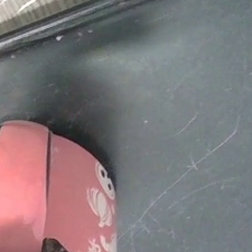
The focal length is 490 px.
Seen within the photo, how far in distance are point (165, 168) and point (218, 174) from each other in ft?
0.082

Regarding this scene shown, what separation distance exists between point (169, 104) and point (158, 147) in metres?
0.022

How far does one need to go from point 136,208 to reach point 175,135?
48 millimetres

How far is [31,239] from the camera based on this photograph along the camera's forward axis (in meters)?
0.152

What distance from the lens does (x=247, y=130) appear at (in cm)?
23.7

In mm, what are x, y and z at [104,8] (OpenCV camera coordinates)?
(-9, -44, 194)

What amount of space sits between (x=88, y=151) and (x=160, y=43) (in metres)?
0.061

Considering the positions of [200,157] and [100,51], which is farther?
[200,157]

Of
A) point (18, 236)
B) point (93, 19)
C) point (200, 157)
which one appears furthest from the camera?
point (200, 157)

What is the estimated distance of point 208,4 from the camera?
20.7 centimetres

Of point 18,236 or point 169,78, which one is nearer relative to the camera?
point 18,236

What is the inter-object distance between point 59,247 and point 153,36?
0.368 ft

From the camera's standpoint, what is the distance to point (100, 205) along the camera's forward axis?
20.8 cm

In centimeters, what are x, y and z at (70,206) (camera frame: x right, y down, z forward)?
(-2.1, 3.1, 18.7)

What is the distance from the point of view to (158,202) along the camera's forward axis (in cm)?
25.7

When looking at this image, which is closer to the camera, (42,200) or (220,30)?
(42,200)

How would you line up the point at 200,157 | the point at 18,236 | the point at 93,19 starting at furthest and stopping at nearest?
1. the point at 200,157
2. the point at 93,19
3. the point at 18,236

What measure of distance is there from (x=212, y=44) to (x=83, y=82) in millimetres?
54

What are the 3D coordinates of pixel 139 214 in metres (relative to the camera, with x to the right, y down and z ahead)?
(0.007, 0.047, 0.261)

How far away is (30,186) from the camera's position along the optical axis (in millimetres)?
172

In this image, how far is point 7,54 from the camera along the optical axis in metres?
0.212

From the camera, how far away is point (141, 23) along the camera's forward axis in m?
0.209

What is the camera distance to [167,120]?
23.3 centimetres
